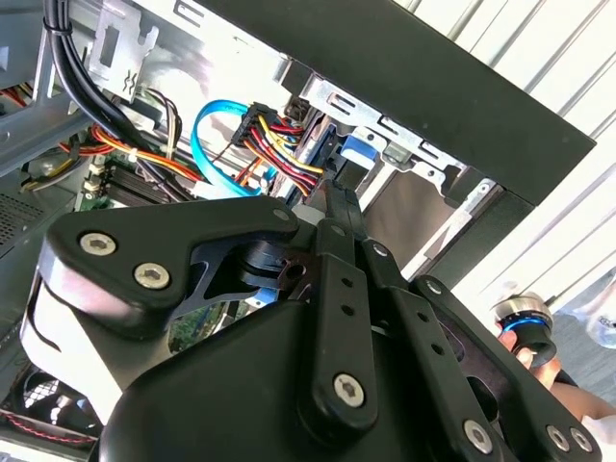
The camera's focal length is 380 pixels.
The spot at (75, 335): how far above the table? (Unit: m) 0.289 m
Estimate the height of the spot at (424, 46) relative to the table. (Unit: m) 0.178 m
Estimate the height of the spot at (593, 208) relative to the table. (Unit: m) 0.000 m
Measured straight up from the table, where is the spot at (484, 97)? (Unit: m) 0.178 m
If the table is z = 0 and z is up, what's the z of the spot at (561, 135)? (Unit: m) 0.179 m
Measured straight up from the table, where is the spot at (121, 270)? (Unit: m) 0.283 m
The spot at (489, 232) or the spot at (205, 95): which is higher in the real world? The spot at (489, 232)
